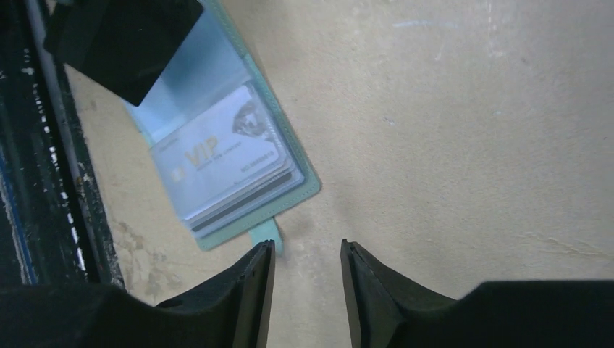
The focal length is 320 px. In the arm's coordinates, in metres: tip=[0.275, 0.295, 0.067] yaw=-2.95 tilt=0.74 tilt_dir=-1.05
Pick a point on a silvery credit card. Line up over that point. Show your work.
Silvery credit card: at (213, 157)
Where the gripper would land: (333, 229)
Error right in the picture ≈ -0.078 m
Error up in the picture ≈ 0.047 m
Picture right, in the arm's axes = (cos(yaw), sin(yaw)) = (cos(-2.95), sin(-2.95)) = (-0.982, -0.190)
Picture up, in the arm's axes = (-sin(yaw), cos(yaw)) = (0.190, -0.982)
Move = error right × picture right + error up × picture up = -0.078 × (-0.982, -0.190) + 0.047 × (0.190, -0.982) = (0.086, -0.031) m
Goal = tip + move = (0.275, 0.295) + (0.086, -0.031) = (0.361, 0.264) m
Distance to move = √(0.086² + (-0.031)²) = 0.091 m
Lined up to begin with (within 0.02 m)? 0.091 ≥ 0.02, so no
